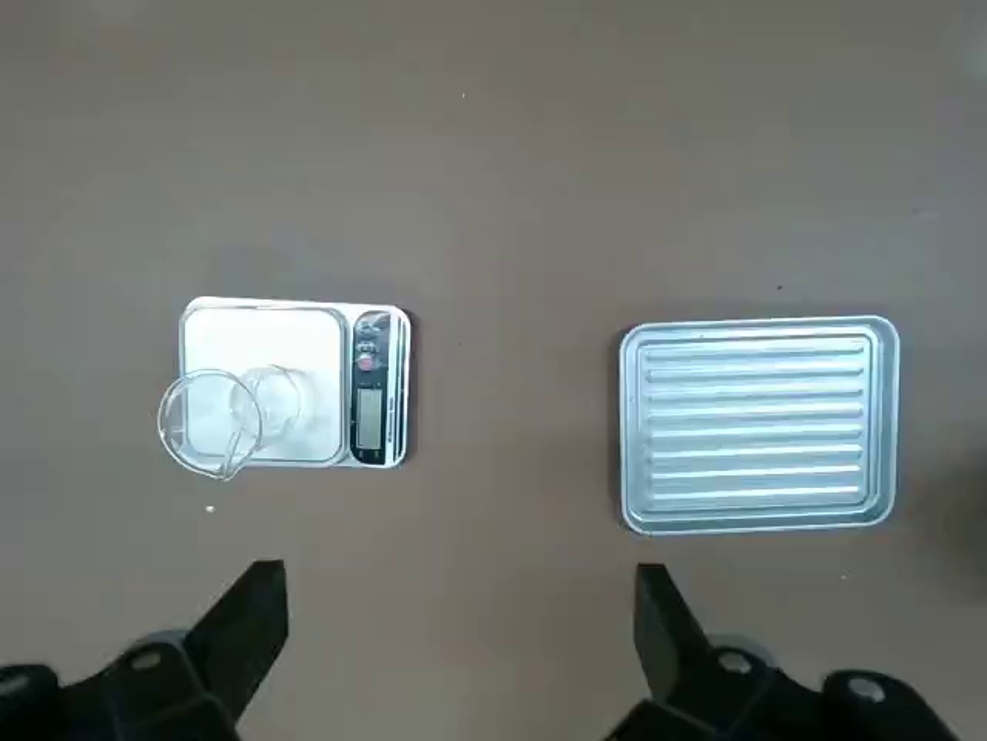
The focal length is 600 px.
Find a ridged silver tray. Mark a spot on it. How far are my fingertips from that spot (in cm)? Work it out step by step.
Where the fingertips would meet: pixel (464, 573), depth ≈ 15.6 cm
Ridged silver tray: pixel (759, 423), depth ≈ 56.0 cm
Forward = object depth - fingertip depth = 56.0 - 15.6 = 40.4 cm
Right of the fingertips ≈ 25.5 cm
Down from the fingertips ≈ -0.9 cm
Distance = √(forward² + right² + down²) = √(40.4² + 25.5² + (-0.9)²) = 47.8 cm
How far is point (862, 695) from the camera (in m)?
0.087
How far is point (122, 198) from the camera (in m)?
0.541
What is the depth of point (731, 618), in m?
0.579
